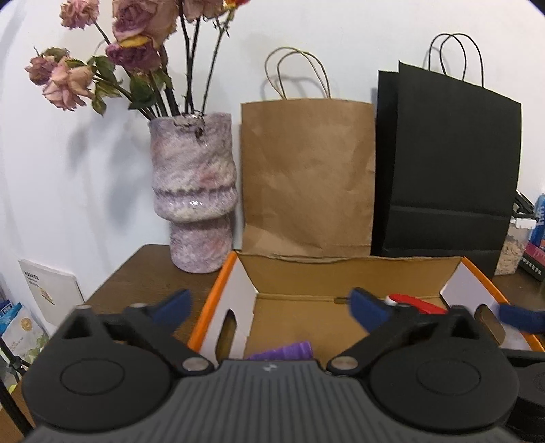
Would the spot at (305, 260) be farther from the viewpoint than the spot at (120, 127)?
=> no
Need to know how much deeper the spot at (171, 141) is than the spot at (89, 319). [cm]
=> 22.3
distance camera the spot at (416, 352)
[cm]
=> 5.8
